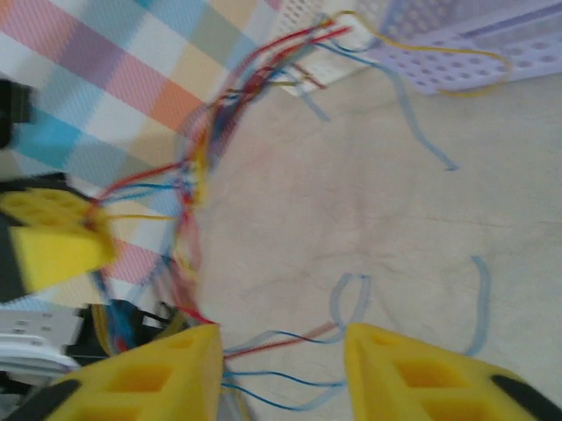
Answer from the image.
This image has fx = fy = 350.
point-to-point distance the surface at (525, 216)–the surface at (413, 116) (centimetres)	15.9
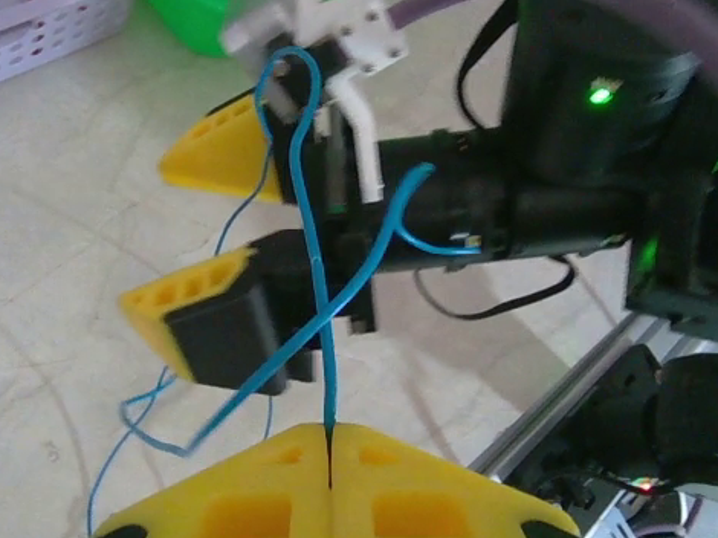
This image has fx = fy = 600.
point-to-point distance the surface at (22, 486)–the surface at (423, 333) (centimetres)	28.4
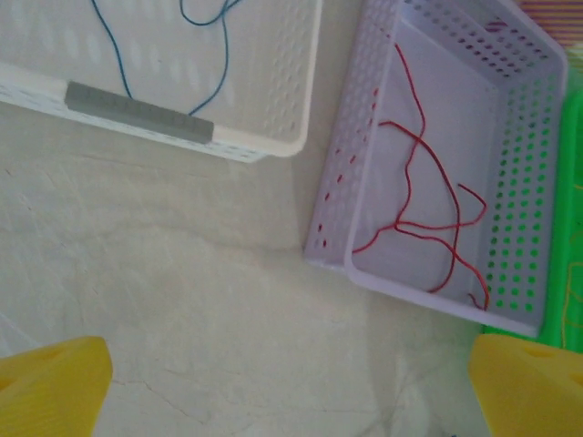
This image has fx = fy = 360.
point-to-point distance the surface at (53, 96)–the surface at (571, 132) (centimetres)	47.3
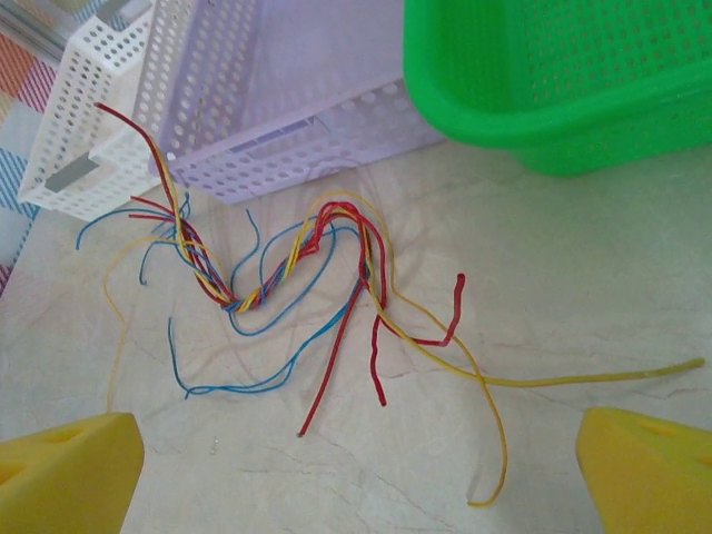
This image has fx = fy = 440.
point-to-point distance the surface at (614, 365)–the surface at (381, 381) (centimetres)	12.8
